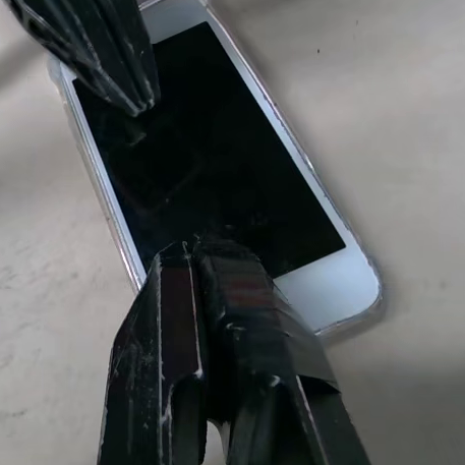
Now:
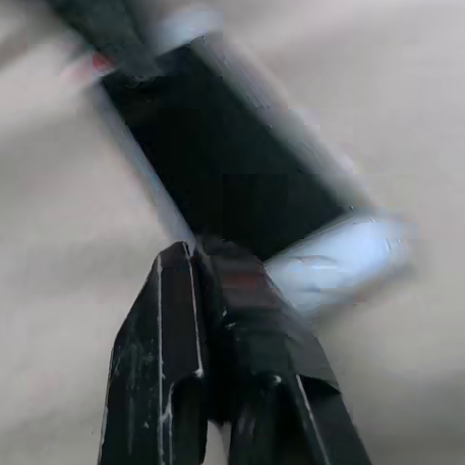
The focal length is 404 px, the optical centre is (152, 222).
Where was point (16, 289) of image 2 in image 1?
[7, 282]
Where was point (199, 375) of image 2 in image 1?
on the gripper
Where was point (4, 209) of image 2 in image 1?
out of view
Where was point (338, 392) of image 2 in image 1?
on the gripper
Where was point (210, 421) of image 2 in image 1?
on the gripper
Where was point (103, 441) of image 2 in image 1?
on the gripper
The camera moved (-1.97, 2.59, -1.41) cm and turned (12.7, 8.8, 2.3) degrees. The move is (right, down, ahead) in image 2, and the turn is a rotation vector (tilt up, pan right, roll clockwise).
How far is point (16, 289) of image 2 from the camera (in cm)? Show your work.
Match in image 1: (7, 282)
Lens distortion: small
With the camera's turn undone = (7, 282) rotated by (-12.7, -8.8, -2.3) degrees = (-76, 395)
Parallax in y = 395 - 289 = 106 px
Pixels from centre = 395 - 222 = 173 px
Depth = (focal length × move down - pixels from centre × move ahead) / parallax = (404 × 2.59 - 173 × (-1.41)) / 106 = (1046.36 - (-243.93)) / 106 = 1290.29 / 106 = 12.2 cm
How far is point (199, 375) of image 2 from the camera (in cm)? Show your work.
Match in image 1: it moves with the camera, so can't triangulate
Estimated depth ≈ 5.6 cm
